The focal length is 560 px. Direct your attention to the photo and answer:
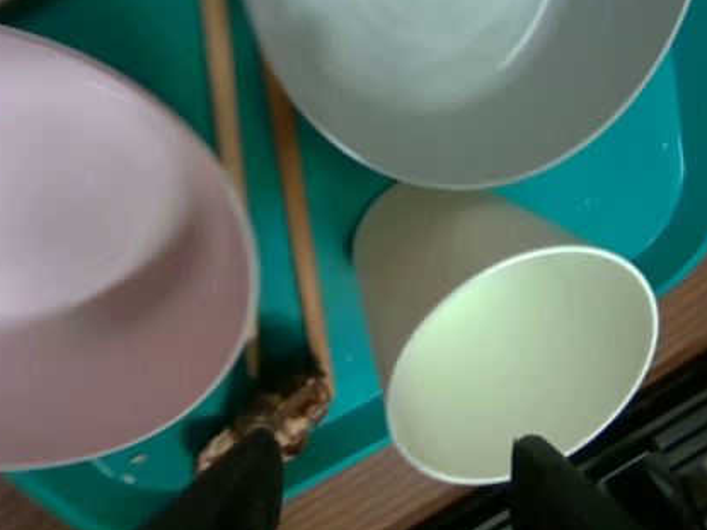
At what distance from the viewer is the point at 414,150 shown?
0.164m

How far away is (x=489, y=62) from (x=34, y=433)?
184 millimetres

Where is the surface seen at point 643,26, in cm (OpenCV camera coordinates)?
(8.3, -6.8, 15.0)

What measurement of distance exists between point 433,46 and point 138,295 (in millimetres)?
128

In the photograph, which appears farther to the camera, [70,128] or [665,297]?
[665,297]

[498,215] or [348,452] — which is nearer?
[498,215]

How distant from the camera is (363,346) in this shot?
233 millimetres

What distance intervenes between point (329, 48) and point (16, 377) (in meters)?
0.142

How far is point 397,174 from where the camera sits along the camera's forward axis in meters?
0.144

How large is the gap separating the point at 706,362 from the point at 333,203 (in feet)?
0.764

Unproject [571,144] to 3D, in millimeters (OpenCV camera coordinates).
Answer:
(63, -35, 155)

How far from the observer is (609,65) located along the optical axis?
0.517 ft

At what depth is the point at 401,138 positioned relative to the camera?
0.169 m

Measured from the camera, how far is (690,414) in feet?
0.949

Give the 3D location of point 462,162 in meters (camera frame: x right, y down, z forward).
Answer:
(0.032, -0.030, 0.161)

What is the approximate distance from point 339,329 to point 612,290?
11.1 centimetres

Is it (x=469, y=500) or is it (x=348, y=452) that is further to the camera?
(x=469, y=500)

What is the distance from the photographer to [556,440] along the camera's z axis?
15.8 centimetres

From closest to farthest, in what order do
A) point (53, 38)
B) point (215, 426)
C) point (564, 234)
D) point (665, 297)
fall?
point (564, 234) → point (53, 38) → point (215, 426) → point (665, 297)

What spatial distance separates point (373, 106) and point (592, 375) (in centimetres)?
10.9

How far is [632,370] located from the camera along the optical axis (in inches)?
5.91

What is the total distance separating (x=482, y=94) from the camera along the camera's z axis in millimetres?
184

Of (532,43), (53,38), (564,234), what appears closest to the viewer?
(564,234)
